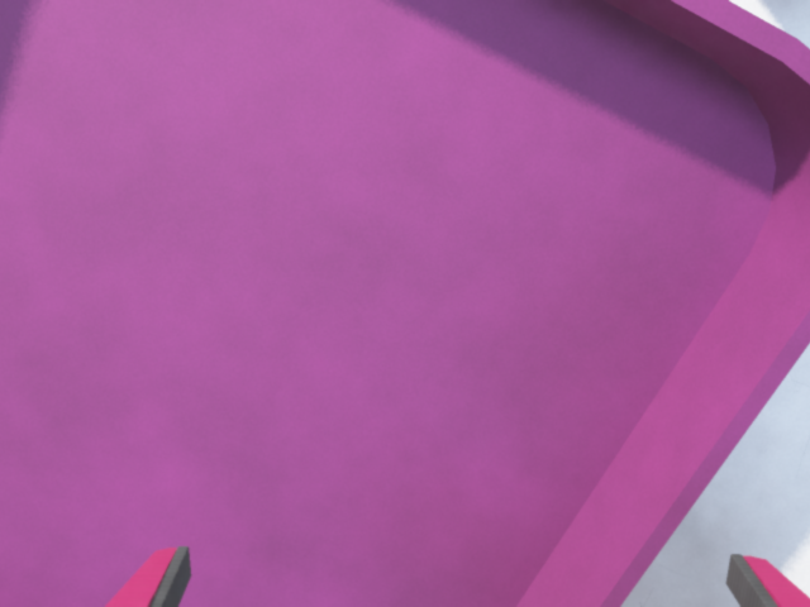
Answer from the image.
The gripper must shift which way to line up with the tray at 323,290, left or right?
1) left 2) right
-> 1)
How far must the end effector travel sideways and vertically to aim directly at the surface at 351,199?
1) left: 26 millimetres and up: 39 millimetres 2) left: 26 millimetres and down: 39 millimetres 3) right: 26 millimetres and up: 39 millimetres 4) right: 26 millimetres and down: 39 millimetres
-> 1)
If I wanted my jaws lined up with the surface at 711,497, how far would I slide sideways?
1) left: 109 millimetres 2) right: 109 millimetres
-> 2)
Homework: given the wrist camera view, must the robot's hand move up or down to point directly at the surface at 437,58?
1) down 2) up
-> 2)
